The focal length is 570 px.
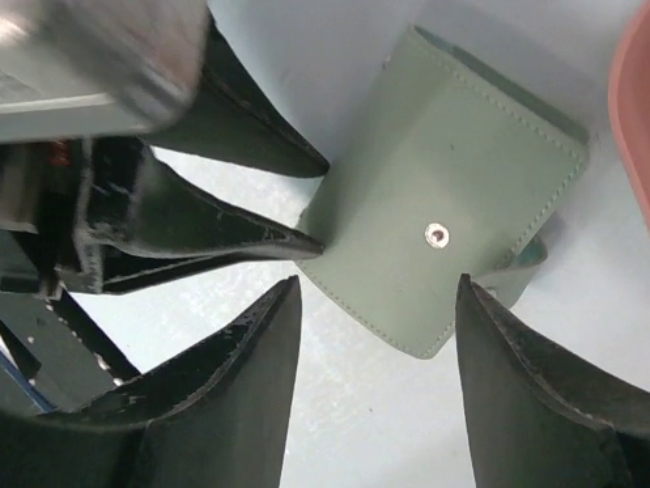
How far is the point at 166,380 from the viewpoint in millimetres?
86

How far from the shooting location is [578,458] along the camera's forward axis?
59 mm

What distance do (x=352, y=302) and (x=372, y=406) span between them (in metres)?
0.066

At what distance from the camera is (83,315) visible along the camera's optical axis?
1.053 ft

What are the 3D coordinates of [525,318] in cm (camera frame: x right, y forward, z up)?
(8.0, 21.9, -3.0)

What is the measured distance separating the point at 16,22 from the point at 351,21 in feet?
0.542

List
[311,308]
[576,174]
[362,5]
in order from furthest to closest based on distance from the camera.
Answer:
[311,308] → [362,5] → [576,174]

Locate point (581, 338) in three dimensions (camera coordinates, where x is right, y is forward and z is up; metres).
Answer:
(0.100, 0.212, -0.037)

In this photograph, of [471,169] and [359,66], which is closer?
[471,169]

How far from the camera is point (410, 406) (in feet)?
0.835

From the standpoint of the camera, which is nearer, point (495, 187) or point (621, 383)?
point (621, 383)

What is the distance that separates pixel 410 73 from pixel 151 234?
0.106 metres

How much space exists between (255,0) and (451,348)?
162 millimetres

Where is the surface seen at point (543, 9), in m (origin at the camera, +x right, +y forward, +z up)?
(0.074, 0.181, 0.079)

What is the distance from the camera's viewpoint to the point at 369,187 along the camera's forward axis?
20.9 centimetres

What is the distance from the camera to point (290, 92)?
228 millimetres

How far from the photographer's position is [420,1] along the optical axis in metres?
0.197

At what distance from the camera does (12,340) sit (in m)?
0.346

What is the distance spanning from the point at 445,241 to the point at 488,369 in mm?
94

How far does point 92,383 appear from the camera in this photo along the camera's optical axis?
0.332 m

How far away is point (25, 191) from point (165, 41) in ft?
0.218

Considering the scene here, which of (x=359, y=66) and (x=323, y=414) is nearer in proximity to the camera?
(x=359, y=66)

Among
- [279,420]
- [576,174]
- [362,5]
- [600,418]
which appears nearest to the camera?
[600,418]
